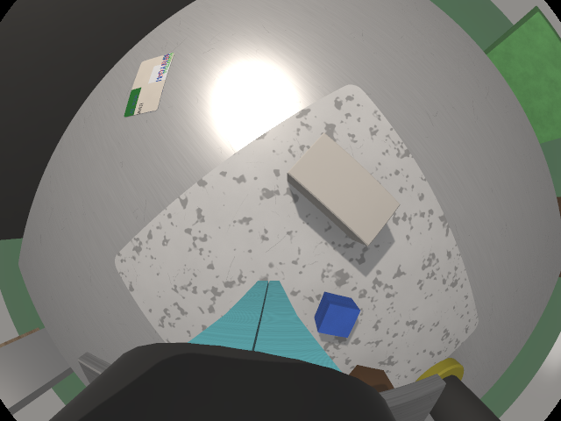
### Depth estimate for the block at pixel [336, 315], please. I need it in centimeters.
I'd say 14.7cm.

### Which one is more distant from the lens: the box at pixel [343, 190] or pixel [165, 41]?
Probably pixel [165, 41].

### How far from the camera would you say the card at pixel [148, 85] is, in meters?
I'd estimate 0.185m.

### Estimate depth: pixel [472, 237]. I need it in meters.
The depth is 0.170m.

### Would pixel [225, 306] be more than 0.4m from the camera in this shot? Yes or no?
No.

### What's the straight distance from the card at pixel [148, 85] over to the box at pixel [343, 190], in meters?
Close to 0.246m.

